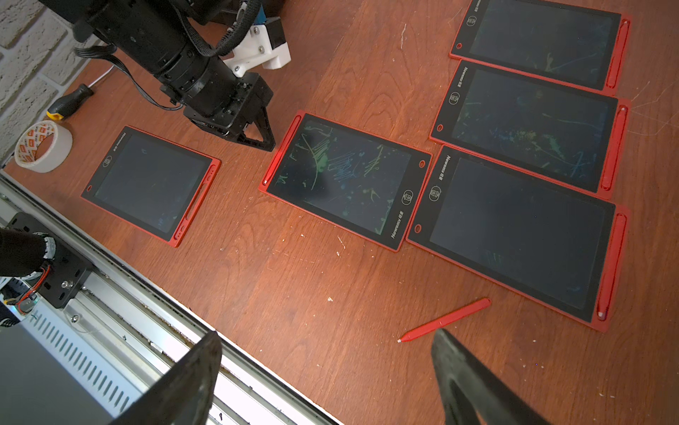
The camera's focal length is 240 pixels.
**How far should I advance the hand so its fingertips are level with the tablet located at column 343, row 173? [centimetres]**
It's 26.8 cm.

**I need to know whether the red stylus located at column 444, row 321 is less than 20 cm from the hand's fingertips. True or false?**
False.

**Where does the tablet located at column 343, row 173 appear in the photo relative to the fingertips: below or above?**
In the photo, the tablet located at column 343, row 173 is above the fingertips.

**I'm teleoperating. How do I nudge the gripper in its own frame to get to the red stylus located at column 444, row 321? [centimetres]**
It's 13.1 cm right, 14.5 cm down and 13.4 cm forward in the gripper's frame.

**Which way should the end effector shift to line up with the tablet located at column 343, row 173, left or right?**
From what I can see, right.

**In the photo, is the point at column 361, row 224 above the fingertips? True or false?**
True.

